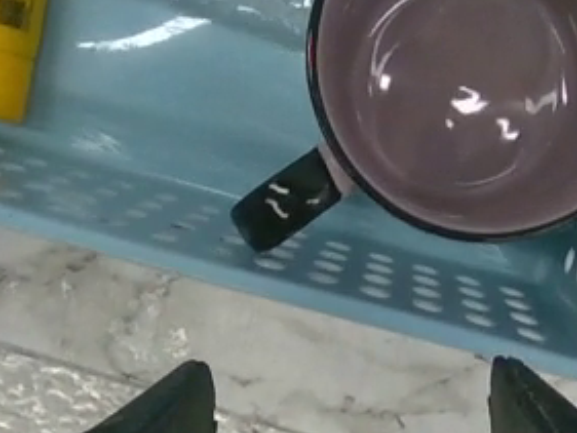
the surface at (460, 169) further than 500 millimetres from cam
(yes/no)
no
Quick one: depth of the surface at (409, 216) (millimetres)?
194 millimetres
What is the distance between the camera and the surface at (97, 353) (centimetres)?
30.7 centimetres
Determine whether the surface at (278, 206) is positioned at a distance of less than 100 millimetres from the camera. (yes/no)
no
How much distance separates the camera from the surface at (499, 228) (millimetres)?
194 millimetres
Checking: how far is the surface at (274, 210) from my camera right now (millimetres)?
206 millimetres
